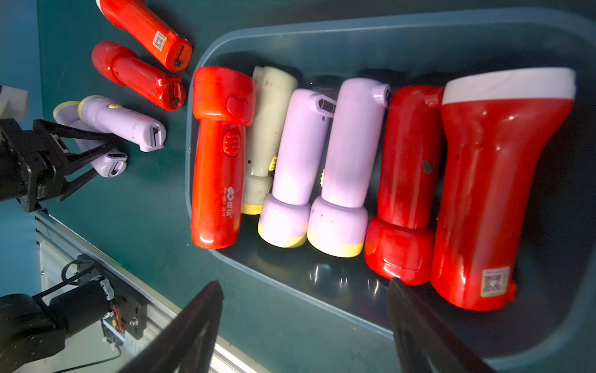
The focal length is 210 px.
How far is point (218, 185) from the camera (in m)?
0.154
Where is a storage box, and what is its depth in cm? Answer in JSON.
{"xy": [387, 42], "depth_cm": 12.6}
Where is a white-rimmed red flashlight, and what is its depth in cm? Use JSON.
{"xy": [493, 194], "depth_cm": 10.6}
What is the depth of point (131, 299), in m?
0.333
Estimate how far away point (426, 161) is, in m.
0.134
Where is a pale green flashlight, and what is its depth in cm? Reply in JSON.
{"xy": [268, 129], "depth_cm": 17.9}
